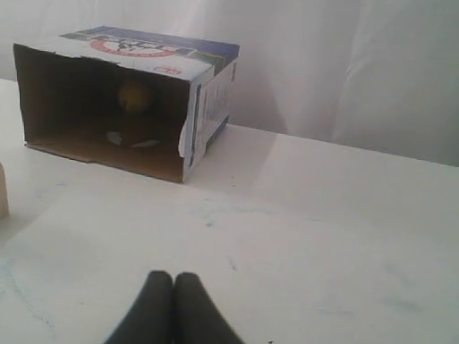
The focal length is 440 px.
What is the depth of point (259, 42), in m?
0.747
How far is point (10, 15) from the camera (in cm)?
92.2
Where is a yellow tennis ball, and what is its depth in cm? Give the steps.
Position in the image: (135, 96)
Edges: (118, 96), (152, 96)
Size in the image = 152 - 118 = 34 px
Physical size: about 5.7 cm
Distance from the camera = focal length * physical size / size in the image = 440 * 5.7 / 34 = 73.8 cm
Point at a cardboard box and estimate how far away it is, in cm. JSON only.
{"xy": [84, 79], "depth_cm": 70.7}
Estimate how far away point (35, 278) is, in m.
0.392
